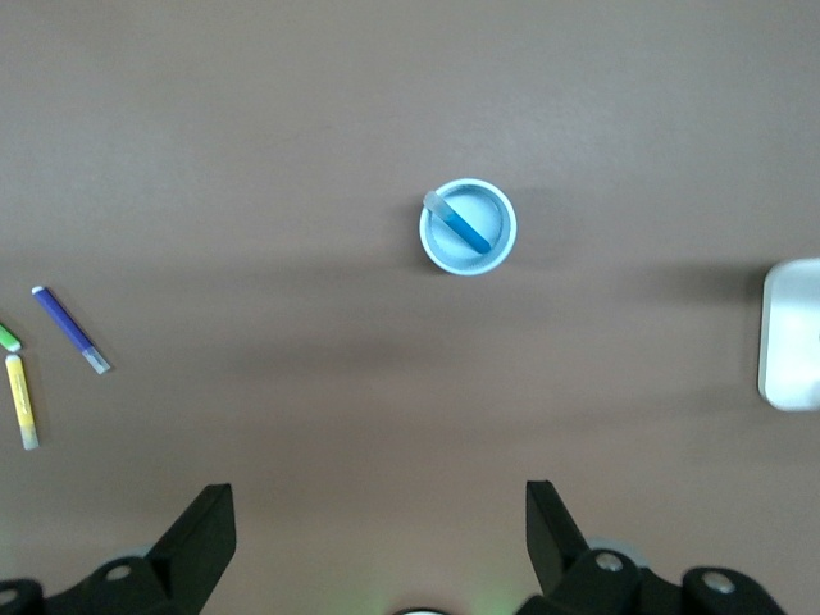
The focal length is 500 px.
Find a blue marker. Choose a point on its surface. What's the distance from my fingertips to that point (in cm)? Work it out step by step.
Where the fingertips would meet: at (380, 490), depth ~ 16.4 cm
Blue marker: at (46, 300), depth ~ 61.5 cm
Ahead = object depth - fingertip depth = 61.5 - 16.4 = 45.1 cm
Right of the fingertips ~ -44.8 cm
Down from the fingertips ~ -7.1 cm
Distance = sqrt(ahead**2 + right**2 + down**2) = sqrt(45.1**2 + (-44.8)**2 + (-7.1)**2) = 64.0 cm
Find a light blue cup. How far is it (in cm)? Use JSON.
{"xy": [474, 199], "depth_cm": 52.0}
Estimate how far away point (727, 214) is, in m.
0.530
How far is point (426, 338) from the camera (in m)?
0.592
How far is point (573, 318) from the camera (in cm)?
57.0
